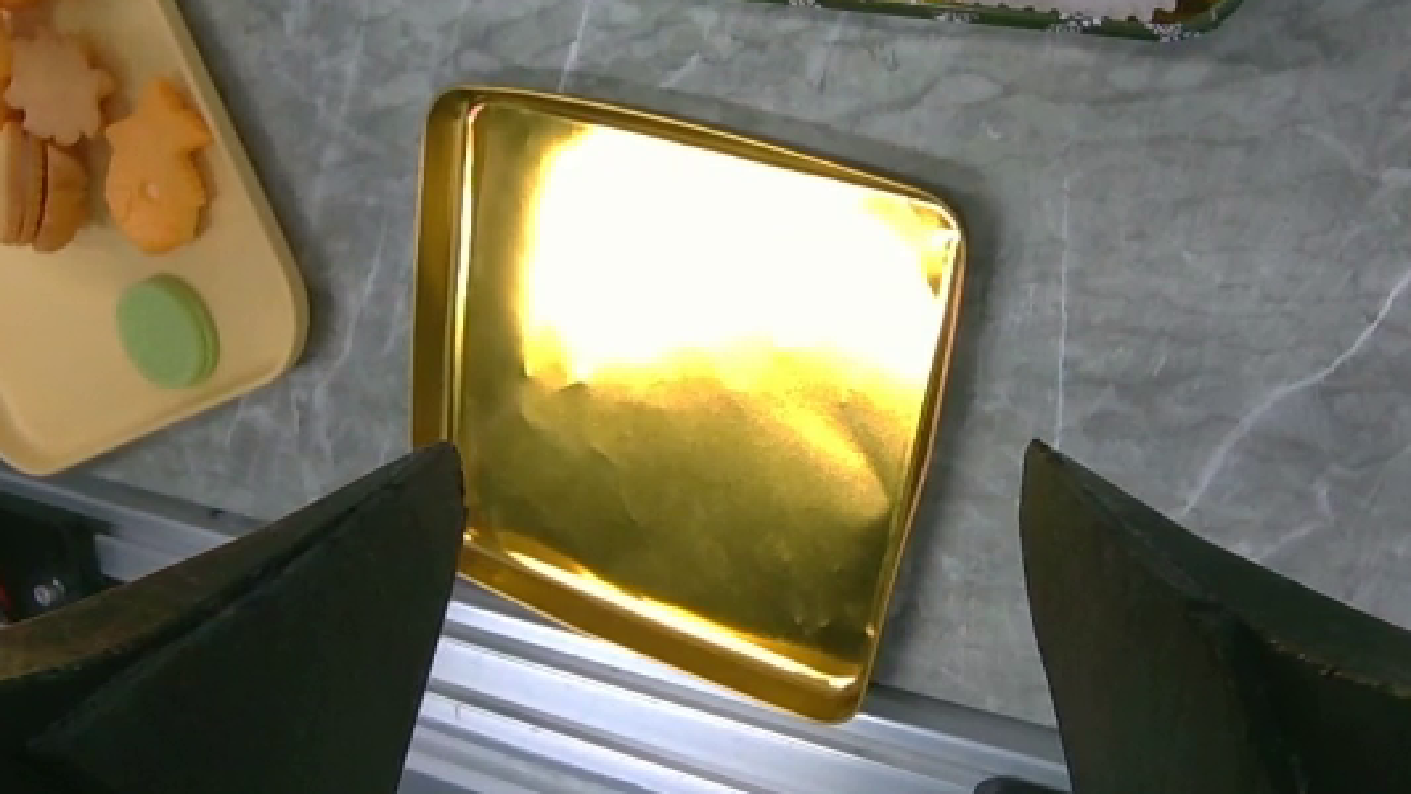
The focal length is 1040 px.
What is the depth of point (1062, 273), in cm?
27.7
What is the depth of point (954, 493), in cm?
30.7
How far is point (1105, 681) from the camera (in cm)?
10.8
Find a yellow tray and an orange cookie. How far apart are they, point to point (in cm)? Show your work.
Yellow tray: pixel (684, 326), depth ~ 32.4 cm
Orange cookie: pixel (154, 186), depth ~ 37.3 cm
Offset in the image plane ~ 20.3 cm
Depth offset = 37.3 - 32.4 = 4.9 cm
Distance = sqrt(offset in the image plane**2 + depth offset**2) = sqrt(20.3**2 + 4.9**2) = 20.9 cm
